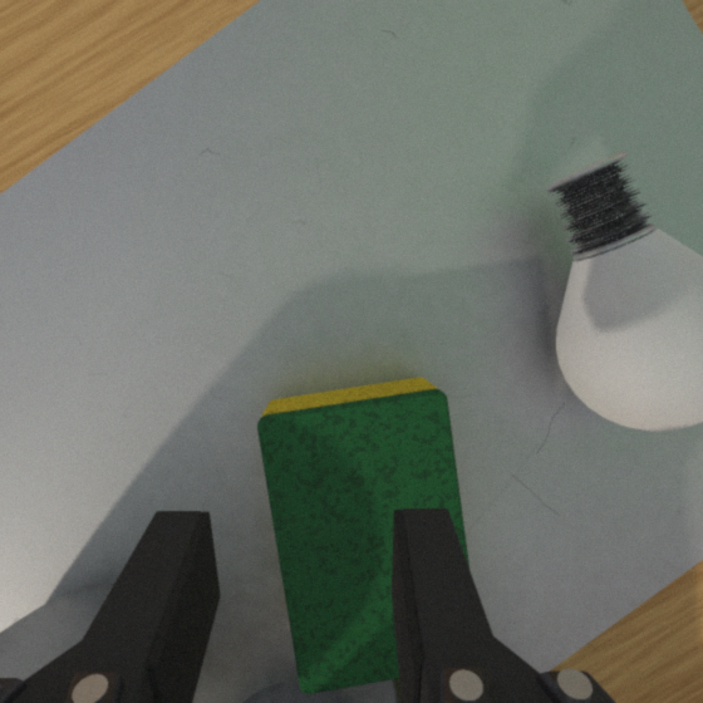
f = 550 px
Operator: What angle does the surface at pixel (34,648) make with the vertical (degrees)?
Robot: Roughly 4 degrees
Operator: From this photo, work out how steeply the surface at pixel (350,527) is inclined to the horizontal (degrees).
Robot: Roughly 0 degrees
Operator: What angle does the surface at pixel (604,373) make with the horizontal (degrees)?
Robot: Roughly 58 degrees
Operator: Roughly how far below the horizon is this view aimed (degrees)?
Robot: Roughly 84 degrees
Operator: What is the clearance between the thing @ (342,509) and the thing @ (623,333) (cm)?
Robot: Roughly 4.1 centimetres
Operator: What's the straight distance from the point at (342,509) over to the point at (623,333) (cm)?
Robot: Roughly 9.9 centimetres
